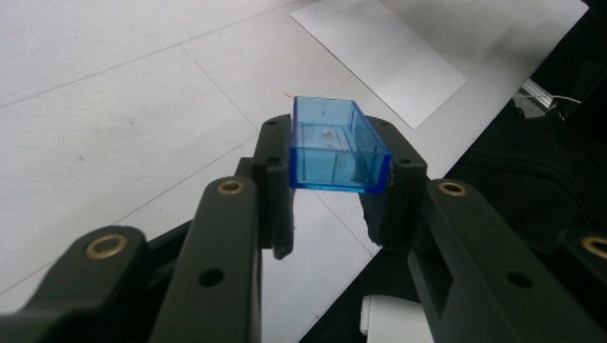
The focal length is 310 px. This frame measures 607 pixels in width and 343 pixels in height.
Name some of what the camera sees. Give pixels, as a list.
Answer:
- clear blue plastic cap [337, 146]

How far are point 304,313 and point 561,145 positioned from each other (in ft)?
1.04

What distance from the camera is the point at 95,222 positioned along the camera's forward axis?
0.518 feet

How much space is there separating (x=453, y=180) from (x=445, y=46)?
0.29 metres

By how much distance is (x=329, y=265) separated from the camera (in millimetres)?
183

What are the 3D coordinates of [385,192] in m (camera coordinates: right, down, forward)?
(0.024, 0.006, 0.092)

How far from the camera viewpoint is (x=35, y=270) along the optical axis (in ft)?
0.47

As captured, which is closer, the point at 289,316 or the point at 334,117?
the point at 334,117

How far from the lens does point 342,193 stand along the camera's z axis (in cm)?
20.6

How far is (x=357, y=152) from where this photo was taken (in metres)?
0.09

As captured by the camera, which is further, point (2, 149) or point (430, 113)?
point (430, 113)

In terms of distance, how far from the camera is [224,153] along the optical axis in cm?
19.5

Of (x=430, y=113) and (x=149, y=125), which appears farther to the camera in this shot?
(x=430, y=113)

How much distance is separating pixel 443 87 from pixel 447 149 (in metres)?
0.07

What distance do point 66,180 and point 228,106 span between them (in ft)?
0.33

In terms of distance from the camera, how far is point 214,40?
23.6 cm

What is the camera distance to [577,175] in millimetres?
293

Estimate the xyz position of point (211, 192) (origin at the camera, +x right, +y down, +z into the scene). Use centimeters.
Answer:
(-2.3, 0.5, 7.8)
